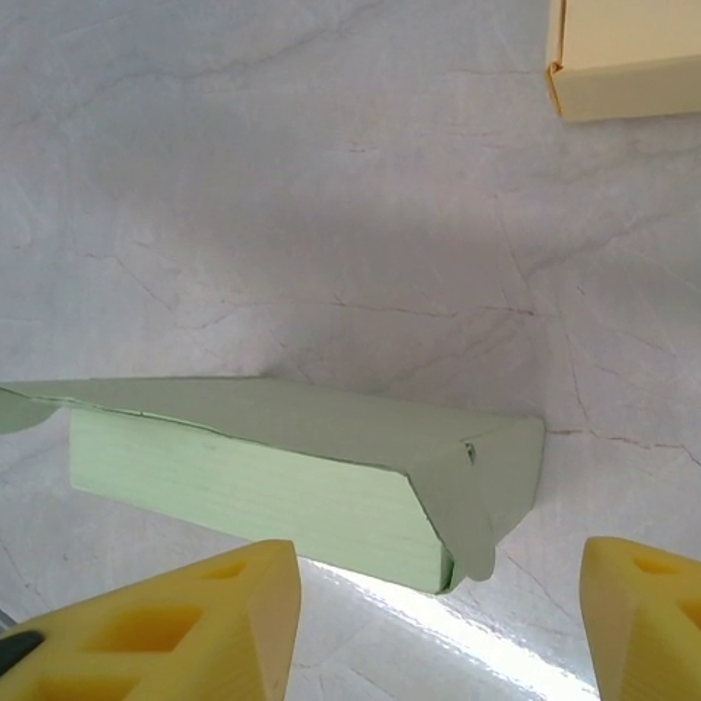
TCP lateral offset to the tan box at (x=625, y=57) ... Right 6.9 cm.
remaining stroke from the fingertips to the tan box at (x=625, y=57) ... 16.6 cm.
